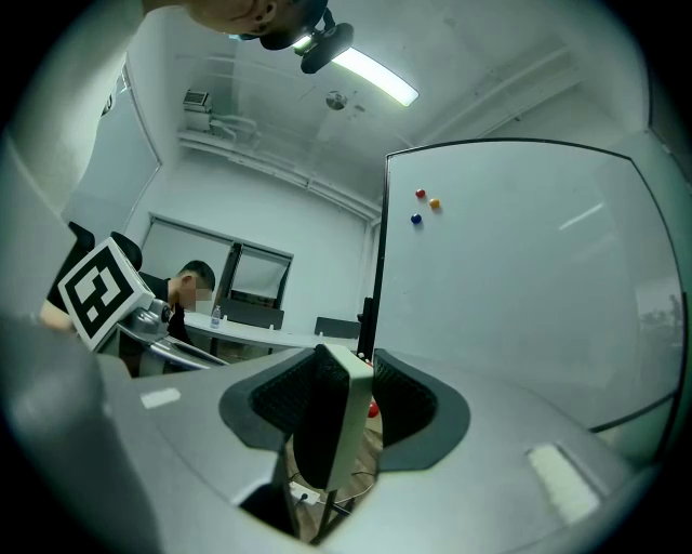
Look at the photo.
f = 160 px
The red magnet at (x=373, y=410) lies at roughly 0.234 m from the camera.
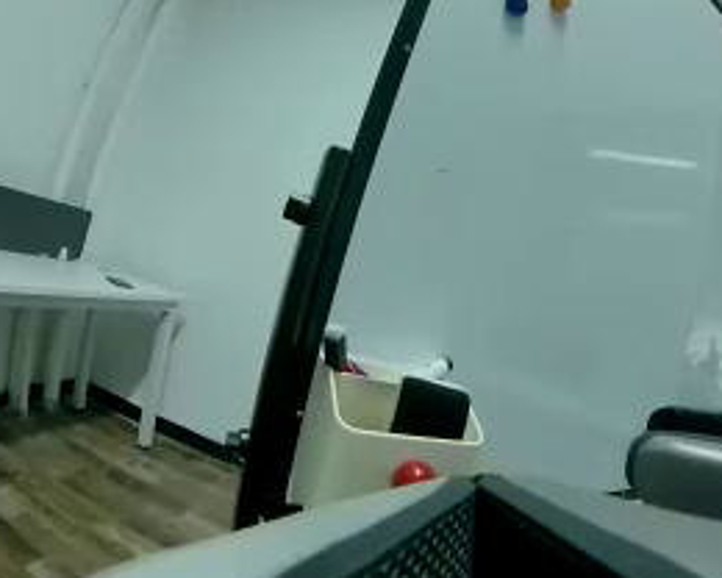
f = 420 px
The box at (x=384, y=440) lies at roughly 0.271 m from the camera.
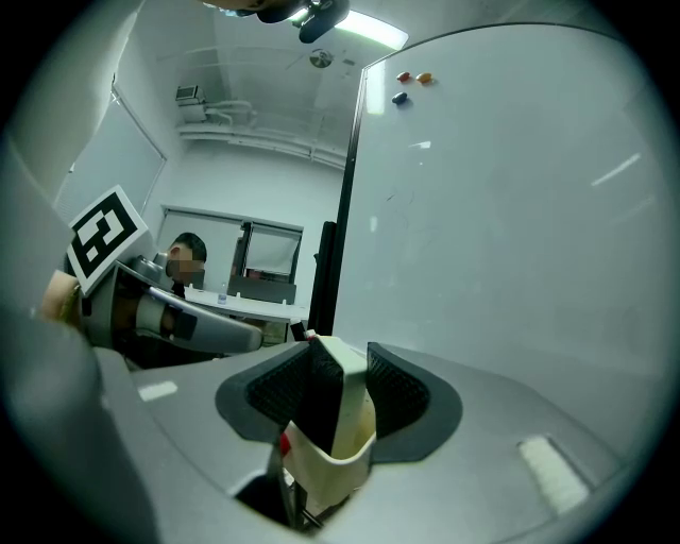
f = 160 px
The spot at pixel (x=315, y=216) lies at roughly 2.129 m from the camera.
